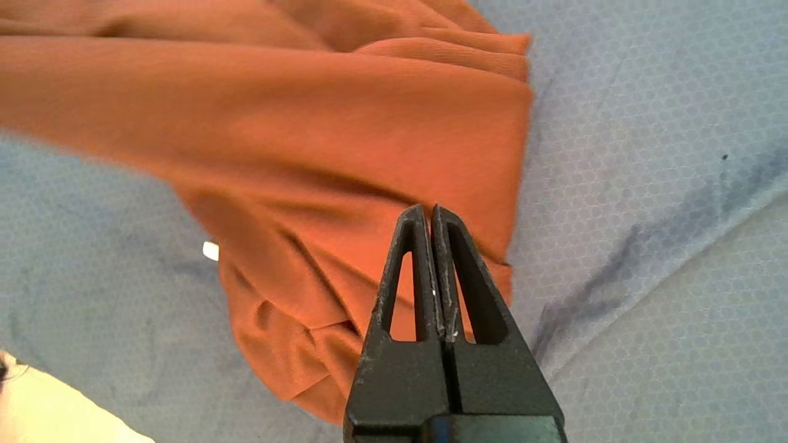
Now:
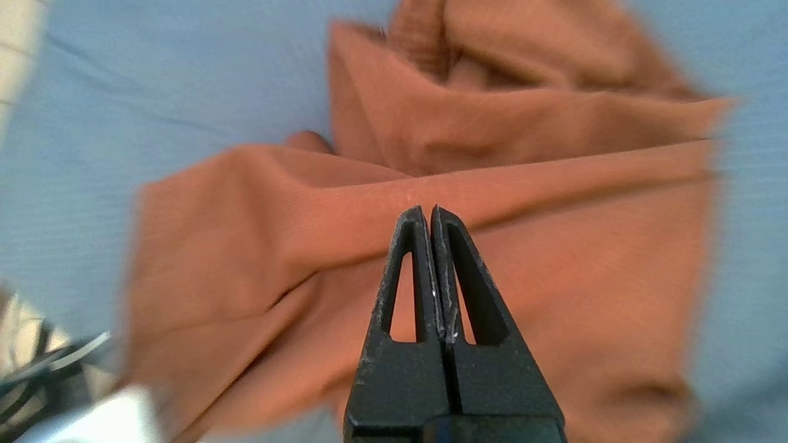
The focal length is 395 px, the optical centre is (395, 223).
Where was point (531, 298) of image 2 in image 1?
hidden
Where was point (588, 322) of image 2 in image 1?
hidden
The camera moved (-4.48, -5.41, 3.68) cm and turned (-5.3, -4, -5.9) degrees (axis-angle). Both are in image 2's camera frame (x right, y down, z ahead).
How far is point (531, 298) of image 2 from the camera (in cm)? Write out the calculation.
Same point in image 1: hidden, so can't triangulate
Depth by eye ~ 21.4 cm
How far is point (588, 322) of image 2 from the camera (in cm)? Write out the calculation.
Same point in image 1: hidden, so can't triangulate
Depth by eye ~ 21.3 cm
